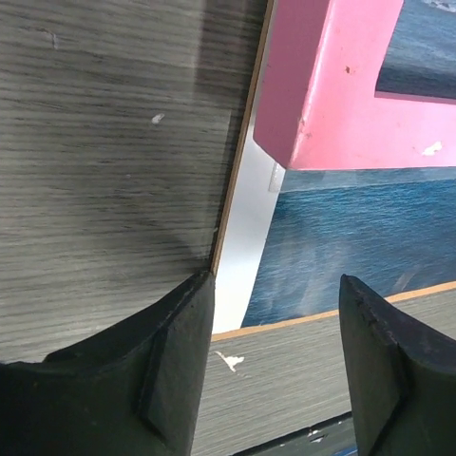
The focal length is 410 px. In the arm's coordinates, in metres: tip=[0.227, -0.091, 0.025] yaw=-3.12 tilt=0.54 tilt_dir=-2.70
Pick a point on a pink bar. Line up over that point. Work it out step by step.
Pink bar: pixel (331, 125)
Going straight down, the gripper lands at: (259, 259)
Gap right in the image: about 0.006 m
Gap up in the image: about 0.065 m
Image right, in the arm's axes = (cos(yaw), sin(yaw)) = (cos(-3.12), sin(-3.12)) = (-1.000, -0.022)
Image up, in the arm's axes = (-sin(yaw), cos(yaw)) = (0.022, -1.000)
Move = gap right * image right + gap up * image up = 0.006 * (-1.000, -0.022) + 0.065 * (0.022, -1.000) = (-0.005, -0.065) m
Goal = tip + move = (0.227, -0.091) + (-0.005, -0.065) = (0.222, -0.156) m
Length of the move = sqrt((-0.005)^2 + (-0.065)^2) = 0.065 m
Lined up already (within 0.02 m)? 0.065 >= 0.02, so no
